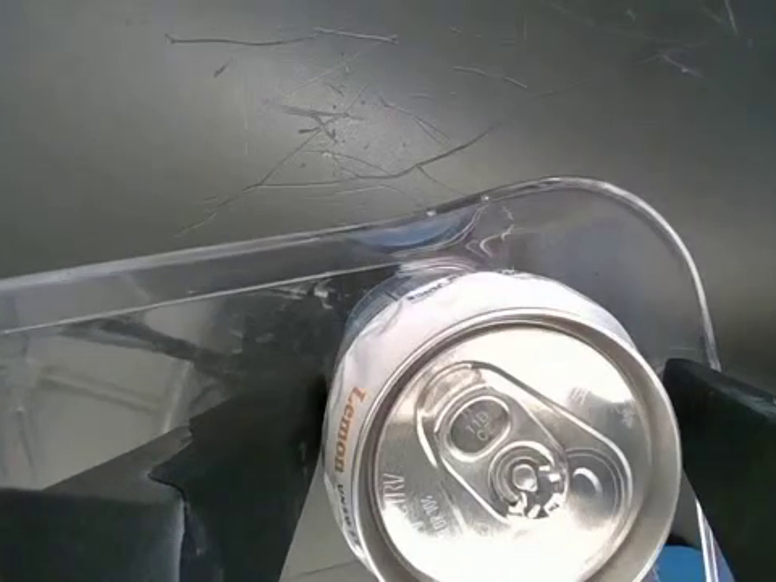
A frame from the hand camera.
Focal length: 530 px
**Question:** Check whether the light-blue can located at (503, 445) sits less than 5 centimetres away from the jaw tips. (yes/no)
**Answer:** yes

